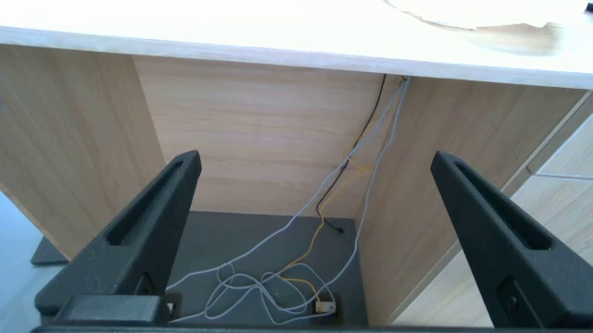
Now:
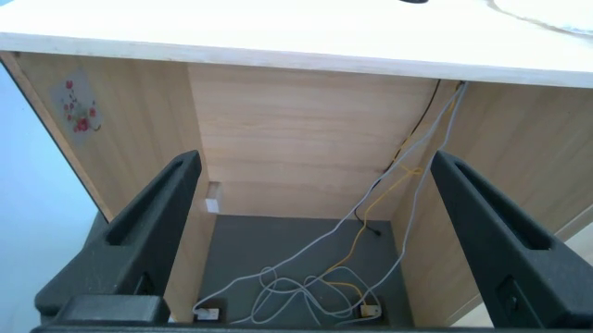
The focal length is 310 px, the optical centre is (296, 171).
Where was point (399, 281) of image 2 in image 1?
[358, 279]
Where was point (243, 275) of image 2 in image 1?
[200, 269]
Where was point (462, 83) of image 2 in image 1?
[405, 80]
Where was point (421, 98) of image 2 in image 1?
[369, 94]
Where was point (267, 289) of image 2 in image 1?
[223, 285]
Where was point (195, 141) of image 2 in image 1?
[150, 136]
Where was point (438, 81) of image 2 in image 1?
[384, 78]
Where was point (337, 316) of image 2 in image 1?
[291, 312]
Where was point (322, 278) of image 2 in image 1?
[280, 275]
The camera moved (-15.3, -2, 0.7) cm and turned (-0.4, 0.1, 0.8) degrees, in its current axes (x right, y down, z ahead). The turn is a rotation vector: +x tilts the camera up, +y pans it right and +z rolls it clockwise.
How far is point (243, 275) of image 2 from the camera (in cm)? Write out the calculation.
Same point in image 1: (200, 269)
Lens distortion: small
Corrected for the turn = (200, 269) rotated by (0.4, -0.1, -0.8) degrees = (201, 268)
Parallax in x = 201 − 243 = -42 px
Pixels from centre = 201 − 296 = -95 px
Depth = (focal length × move right − pixels from centre × move ahead) / parallax = (310 × (-15.3) − (-95) × 0.7) / (-42) = (-4743 − (-66.5)) / (-42) = -4676.5 / (-42) = 111.3 cm
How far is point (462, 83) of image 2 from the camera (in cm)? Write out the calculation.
Same point in image 1: (405, 80)
Lens distortion: small
Corrected for the turn = (405, 80) rotated by (0.4, -0.1, -0.8) degrees = (403, 76)
Parallax in x = 403 − 462 = -59 px
Pixels from centre = 403 − 296 = 107 px
Depth = (focal length × move right − pixels from centre × move ahead) / parallax = (310 × (-15.3) − 107 × 0.7) / (-59) = (-4743 − 74.9) / (-59) = -4817.9 / (-59) = 81.7 cm
